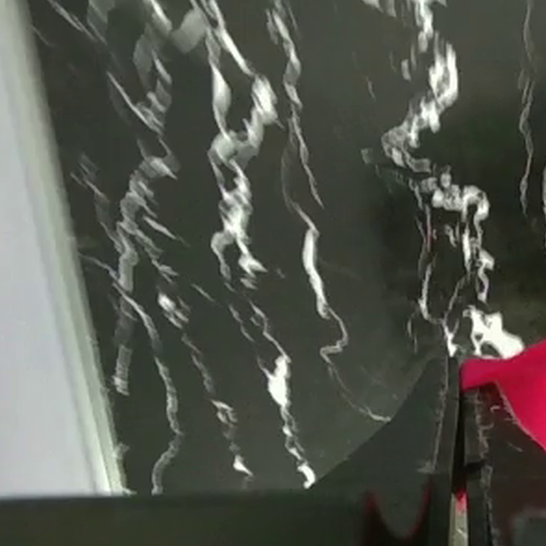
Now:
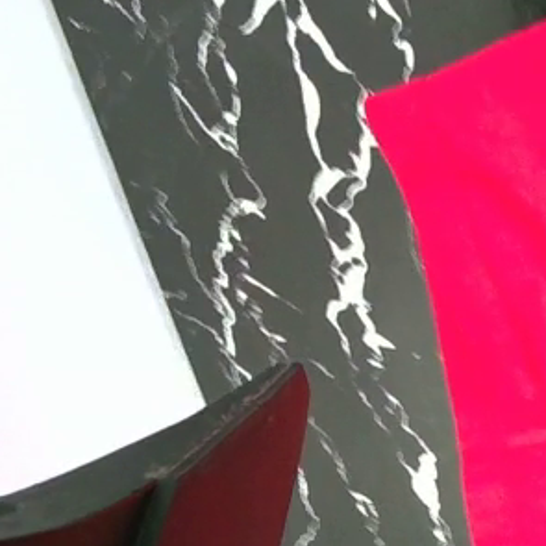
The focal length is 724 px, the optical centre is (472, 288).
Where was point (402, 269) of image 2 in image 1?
[274, 205]
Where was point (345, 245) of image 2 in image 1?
[232, 189]
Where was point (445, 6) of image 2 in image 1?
[319, 26]
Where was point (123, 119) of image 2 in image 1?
[63, 102]
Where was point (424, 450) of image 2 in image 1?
[280, 353]
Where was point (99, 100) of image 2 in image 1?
[45, 88]
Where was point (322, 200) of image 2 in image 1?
[218, 157]
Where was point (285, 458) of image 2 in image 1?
on the gripper
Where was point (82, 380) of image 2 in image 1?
out of view
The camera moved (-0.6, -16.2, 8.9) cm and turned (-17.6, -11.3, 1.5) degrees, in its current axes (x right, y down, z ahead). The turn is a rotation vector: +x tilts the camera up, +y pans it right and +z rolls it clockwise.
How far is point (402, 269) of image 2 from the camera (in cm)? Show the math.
In image 1: (274, 205)
Lens distortion: small
Without the rotation = (274, 205) rotated by (17.6, 11.3, -1.5) degrees = (407, -26)
Parallax in y = -26 − 269 = -295 px
Pixels from centre = -26 − 288 = -314 px
Depth = (focal length × move down − pixels from centre × move ahead) / parallax = (724 × (-16.2) − (-314) × 8.9) / (-295) = (-11728.8 − (-2794.6)) / (-295) = -8934.2 / (-295) = 30.3 cm
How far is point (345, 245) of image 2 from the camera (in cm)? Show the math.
In image 1: (232, 189)
Lens distortion: small
Without the rotation = (232, 189) rotated by (17.6, 11.3, -1.5) degrees = (363, -40)
Parallax in y = -40 − 245 = -285 px
Pixels from centre = -40 − 288 = -328 px
Depth = (focal length × move down − pixels from centre × move ahead) / parallax = (724 × (-16.2) − (-328) × 8.9) / (-285) = (-11728.8 − (-2919.2)) / (-285) = -8809.6 / (-285) = 30.9 cm
